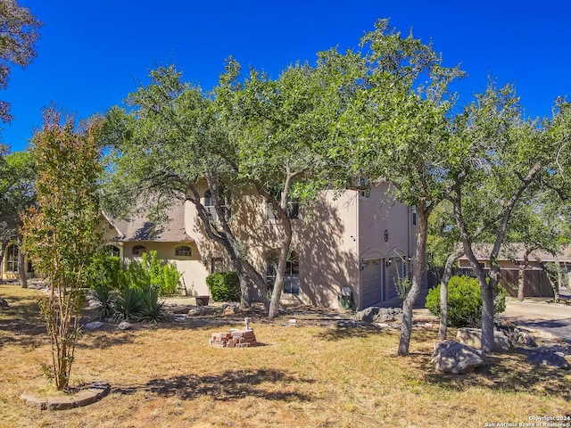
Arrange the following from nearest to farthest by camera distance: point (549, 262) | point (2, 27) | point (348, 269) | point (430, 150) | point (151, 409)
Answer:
point (151, 409), point (430, 150), point (2, 27), point (348, 269), point (549, 262)

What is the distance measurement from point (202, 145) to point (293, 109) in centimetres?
424

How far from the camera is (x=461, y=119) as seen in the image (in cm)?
970

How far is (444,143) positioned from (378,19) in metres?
3.56

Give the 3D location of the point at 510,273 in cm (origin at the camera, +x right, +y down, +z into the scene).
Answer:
(1370, 361, 2725)

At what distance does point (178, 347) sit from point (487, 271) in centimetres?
822

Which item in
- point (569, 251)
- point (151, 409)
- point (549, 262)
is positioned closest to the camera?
point (151, 409)

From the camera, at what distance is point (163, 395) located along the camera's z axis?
7.67m

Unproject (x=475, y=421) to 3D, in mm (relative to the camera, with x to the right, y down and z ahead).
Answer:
(2853, 3107, 6711)

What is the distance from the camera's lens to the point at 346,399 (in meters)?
7.65

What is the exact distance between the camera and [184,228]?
23.7 meters

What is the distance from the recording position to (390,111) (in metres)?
8.63

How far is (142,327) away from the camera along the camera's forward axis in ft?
46.0

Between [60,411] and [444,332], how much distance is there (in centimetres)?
952

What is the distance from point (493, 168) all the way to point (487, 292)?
3065 mm

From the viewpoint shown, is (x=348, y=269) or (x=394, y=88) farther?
(x=348, y=269)

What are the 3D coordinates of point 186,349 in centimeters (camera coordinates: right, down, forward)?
(-247, 338, 1114)

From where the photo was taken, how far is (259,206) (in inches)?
821

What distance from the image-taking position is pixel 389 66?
33.0 ft

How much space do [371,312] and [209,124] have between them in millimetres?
8736

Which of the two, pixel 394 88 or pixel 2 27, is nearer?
pixel 394 88

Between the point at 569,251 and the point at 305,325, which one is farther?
the point at 569,251

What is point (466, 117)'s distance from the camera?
9.68 m
